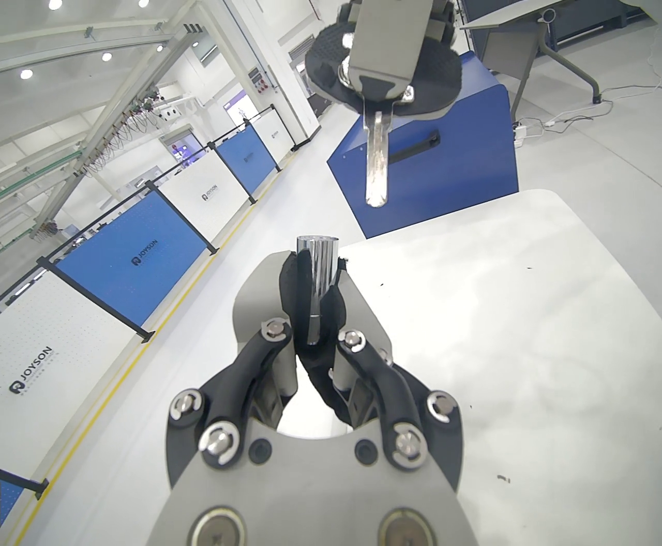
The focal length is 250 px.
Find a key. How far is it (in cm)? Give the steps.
Pixel: (375, 120)
Opposite edges: (374, 207), (378, 109)
Size in the image = sqrt((378 - 374)^2 + (207 - 109)^2) = 98 px
Real size: about 3.3 cm
Depth = focal length * real size / size in the image = 250 * 3.3 / 98 = 8.4 cm
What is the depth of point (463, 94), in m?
0.49
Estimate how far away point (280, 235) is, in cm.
274.3
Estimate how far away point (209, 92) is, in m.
5.19
